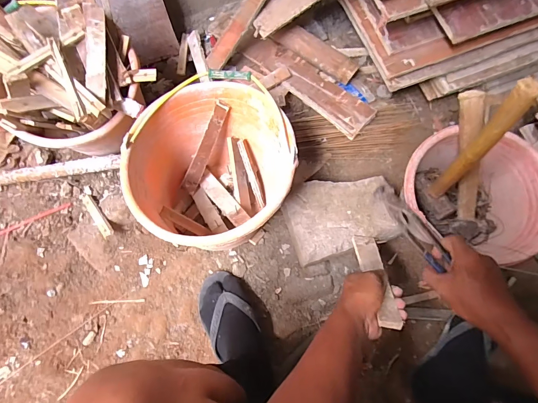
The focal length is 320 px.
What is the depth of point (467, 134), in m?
0.580
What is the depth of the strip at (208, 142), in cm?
66.3
